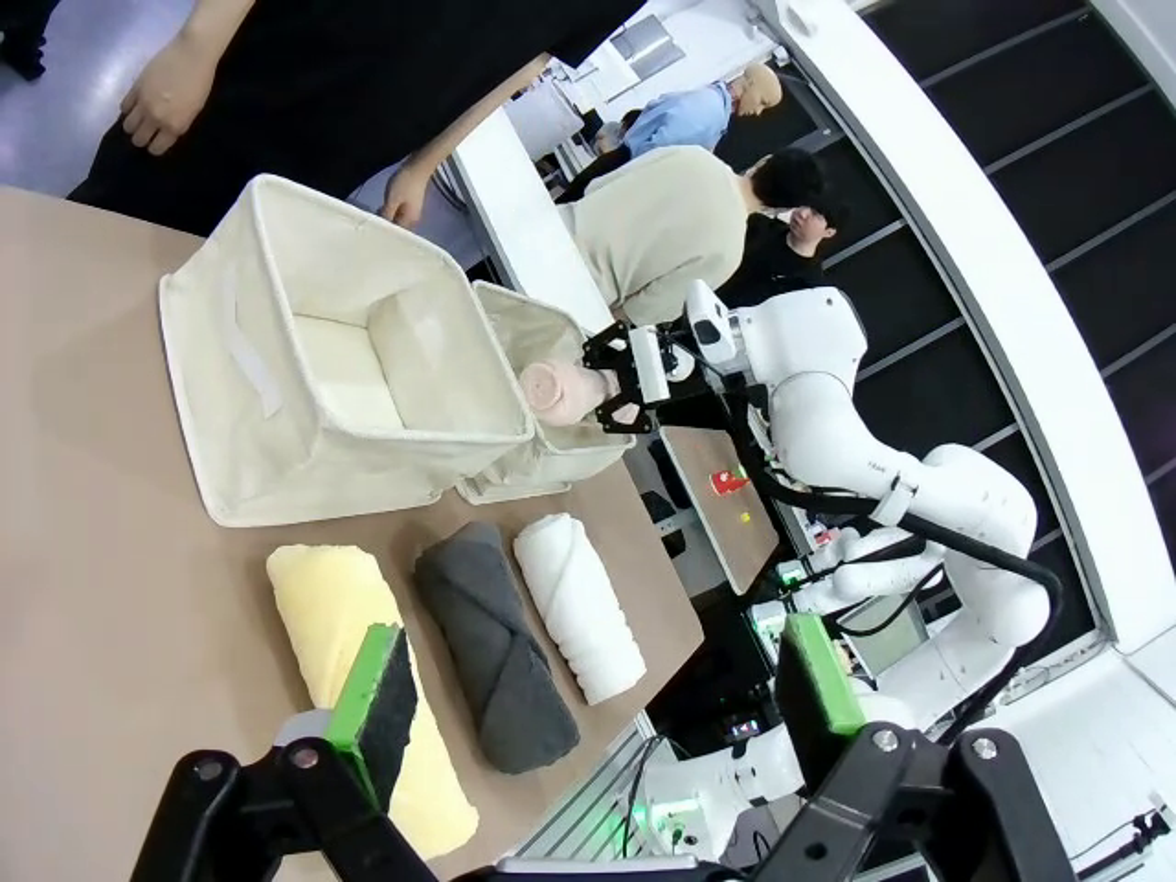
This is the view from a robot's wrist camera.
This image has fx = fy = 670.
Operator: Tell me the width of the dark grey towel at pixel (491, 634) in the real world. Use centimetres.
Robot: 7.2 centimetres, roughly.
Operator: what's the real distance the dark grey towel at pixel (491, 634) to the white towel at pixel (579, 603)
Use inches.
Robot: Looks like 7.1 inches.
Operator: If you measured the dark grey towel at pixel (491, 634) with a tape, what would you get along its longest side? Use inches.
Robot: 8.1 inches, roughly.
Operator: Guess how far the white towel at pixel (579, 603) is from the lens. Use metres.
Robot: Looks like 0.690 metres.
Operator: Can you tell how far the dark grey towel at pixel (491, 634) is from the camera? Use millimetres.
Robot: 524 millimetres or so.
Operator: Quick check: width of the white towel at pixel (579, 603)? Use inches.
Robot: My estimate is 3.3 inches.
